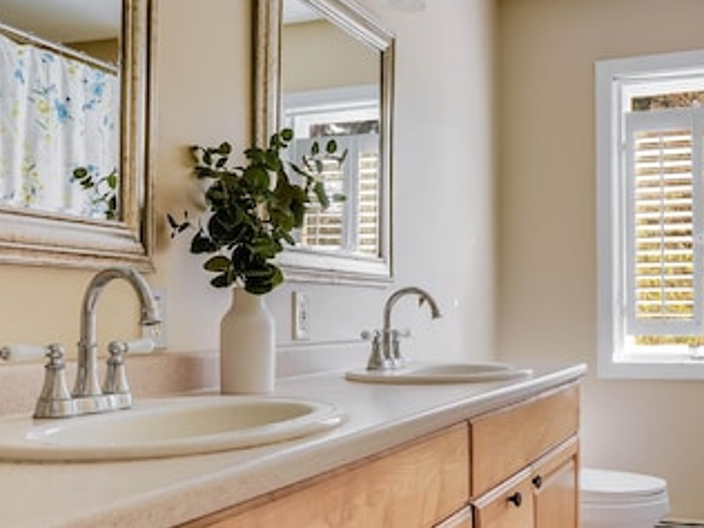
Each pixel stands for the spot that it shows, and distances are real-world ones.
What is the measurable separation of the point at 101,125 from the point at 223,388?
0.49 m

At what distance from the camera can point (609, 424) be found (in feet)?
9.58

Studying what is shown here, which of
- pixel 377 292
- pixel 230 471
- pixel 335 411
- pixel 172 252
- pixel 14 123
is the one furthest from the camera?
pixel 377 292

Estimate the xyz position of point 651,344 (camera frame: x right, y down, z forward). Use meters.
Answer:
(1.18, 0.31, 2.94)

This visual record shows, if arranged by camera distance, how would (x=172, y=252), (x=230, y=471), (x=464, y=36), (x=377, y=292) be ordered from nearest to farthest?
(x=230, y=471), (x=172, y=252), (x=377, y=292), (x=464, y=36)

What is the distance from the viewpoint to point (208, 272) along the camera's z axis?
162 cm

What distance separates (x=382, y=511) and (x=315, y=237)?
40.4 inches

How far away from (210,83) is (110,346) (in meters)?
0.68

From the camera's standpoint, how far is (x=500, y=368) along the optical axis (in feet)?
6.28

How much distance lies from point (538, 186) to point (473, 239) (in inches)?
16.8

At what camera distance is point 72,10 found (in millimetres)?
1371

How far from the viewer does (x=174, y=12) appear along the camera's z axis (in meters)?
1.58

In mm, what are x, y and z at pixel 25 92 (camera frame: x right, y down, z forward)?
(-469, -247, 1283)

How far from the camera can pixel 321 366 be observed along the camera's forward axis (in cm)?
194

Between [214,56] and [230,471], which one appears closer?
[230,471]

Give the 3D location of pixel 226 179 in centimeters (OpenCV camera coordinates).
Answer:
(-22, -15, 152)

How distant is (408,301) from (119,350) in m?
1.39

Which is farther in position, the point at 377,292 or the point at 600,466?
the point at 600,466

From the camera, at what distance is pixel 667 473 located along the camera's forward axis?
2.80 m

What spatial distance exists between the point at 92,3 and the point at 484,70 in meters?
1.97

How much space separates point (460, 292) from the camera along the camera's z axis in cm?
280

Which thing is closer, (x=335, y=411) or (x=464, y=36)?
(x=335, y=411)

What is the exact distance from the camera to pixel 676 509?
109 inches
